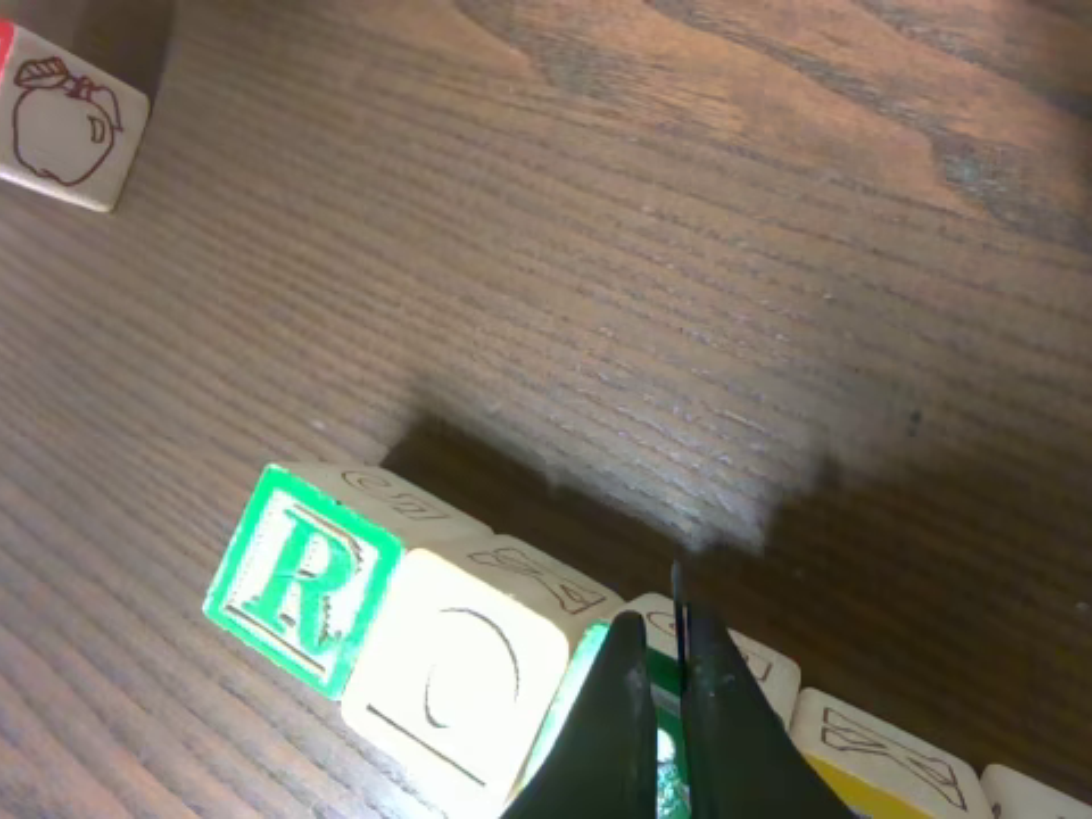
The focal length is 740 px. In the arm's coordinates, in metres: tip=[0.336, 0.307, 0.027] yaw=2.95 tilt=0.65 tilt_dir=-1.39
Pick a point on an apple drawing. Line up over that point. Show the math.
Apple drawing: at (67, 112)
Where the gripper would land: (702, 640)
Gap right in the image ≈ -0.136 m
Gap up in the image ≈ 0.107 m
Image right, in the arm's axes = (cos(yaw), sin(yaw)) = (cos(2.95), sin(2.95)) = (-0.982, 0.190)
Image up, in the arm's axes = (-sin(yaw), cos(yaw)) = (-0.190, -0.982)
Move = gap right × image right + gap up × image up = -0.136 × (-0.982, 0.190) + 0.107 × (-0.190, -0.982) = (0.113, -0.131) m
Goal = tip + move = (0.336, 0.307) + (0.113, -0.131) = (0.449, 0.176) m
Length of the move = √(0.113² + (-0.131)²) = 0.173 m
Already lined up (within 0.02 m)? 0.173 ≥ 0.02, so no
